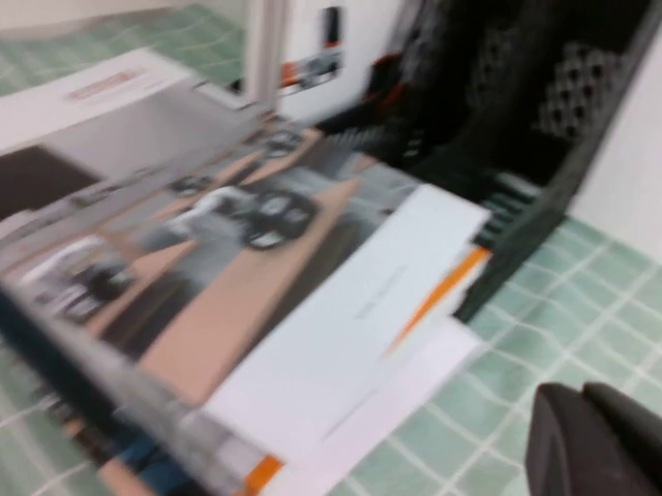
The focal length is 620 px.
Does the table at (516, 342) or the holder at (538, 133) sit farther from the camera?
holder
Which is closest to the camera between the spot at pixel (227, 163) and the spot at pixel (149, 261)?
spot at pixel (149, 261)
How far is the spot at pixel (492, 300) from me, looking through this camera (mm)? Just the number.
493
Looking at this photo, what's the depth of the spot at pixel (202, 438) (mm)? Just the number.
240
